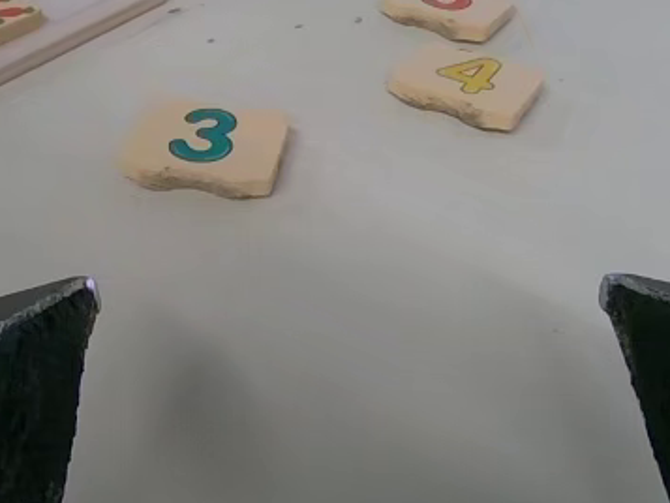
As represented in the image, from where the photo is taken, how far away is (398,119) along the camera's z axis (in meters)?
0.189

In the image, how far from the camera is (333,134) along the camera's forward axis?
18.2 cm

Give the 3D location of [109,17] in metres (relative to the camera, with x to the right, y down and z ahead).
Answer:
(-0.067, -0.070, 0.214)

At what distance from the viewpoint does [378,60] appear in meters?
0.209

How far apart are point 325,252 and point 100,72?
0.295 ft

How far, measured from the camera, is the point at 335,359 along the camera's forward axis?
0.132 meters

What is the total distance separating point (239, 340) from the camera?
133 mm

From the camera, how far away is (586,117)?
194 millimetres

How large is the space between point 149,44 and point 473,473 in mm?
151

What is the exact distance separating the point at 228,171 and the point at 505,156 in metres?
0.067

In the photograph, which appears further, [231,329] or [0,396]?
[231,329]

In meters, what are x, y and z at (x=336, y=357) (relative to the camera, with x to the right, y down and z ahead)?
(0.000, 0.019, 0.132)

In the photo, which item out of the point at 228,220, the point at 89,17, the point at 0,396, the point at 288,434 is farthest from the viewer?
the point at 89,17

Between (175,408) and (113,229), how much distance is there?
49mm

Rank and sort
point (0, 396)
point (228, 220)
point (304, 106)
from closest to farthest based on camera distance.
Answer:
point (0, 396) < point (228, 220) < point (304, 106)

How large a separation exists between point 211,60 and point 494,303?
10.8cm

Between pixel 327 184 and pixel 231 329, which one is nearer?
pixel 231 329

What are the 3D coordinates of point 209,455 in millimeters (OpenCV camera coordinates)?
(-20, 32, 115)

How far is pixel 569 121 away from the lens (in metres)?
0.193

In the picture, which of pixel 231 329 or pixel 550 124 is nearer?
pixel 231 329

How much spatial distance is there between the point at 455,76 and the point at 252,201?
70mm

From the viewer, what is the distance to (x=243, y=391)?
125mm

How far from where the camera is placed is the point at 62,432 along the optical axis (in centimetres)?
8.5
